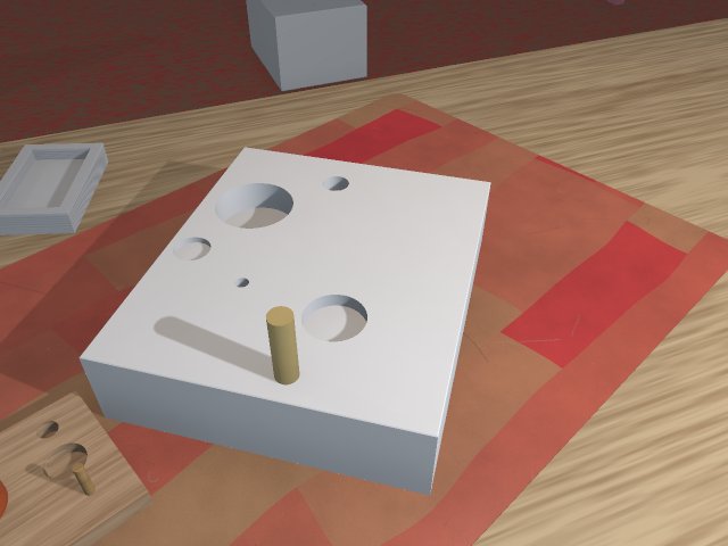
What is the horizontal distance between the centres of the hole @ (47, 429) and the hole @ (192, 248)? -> About 0.118 m.
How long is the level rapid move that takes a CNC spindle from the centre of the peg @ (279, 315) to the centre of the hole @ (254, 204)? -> About 0.146 m.
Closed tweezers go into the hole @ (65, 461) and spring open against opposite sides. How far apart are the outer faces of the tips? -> About 0.021 m.
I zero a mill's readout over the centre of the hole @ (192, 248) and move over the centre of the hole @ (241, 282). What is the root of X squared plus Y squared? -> About 0.045 m.
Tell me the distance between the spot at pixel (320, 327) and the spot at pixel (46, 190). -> About 0.292 m.
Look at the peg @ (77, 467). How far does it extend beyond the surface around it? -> About 0.020 m.
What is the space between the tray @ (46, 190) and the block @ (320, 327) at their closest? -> About 0.113 m.
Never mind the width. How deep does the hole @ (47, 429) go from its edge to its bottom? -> About 0.009 m.
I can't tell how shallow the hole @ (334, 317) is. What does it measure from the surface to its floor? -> About 0.008 m.
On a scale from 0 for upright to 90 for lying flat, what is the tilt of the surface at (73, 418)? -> About 90°.
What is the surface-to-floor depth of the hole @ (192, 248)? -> About 0.004 m.
